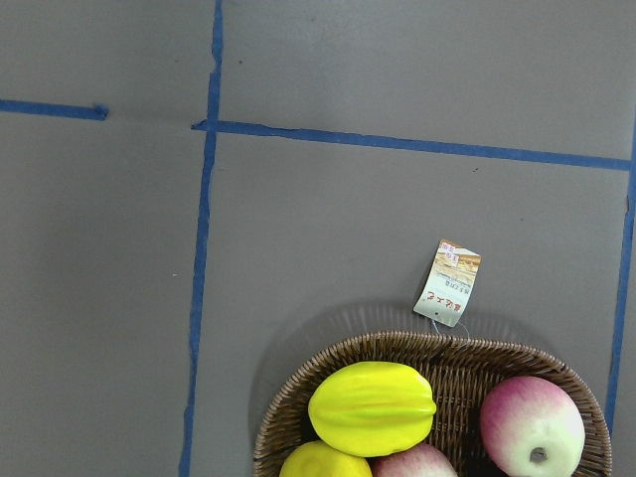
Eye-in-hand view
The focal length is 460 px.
Input: In the camera's frame, what displacement brings the basket at (x=462, y=368) to where the starfruit at (x=374, y=407) is? Give left/right, up/down and forward/back. (Unit: cm)
Output: left 8.8, then down 1.2, then back 6.4
Input: Does the starfruit measure over 4 centimeters across? Answer yes or no.
Output: yes
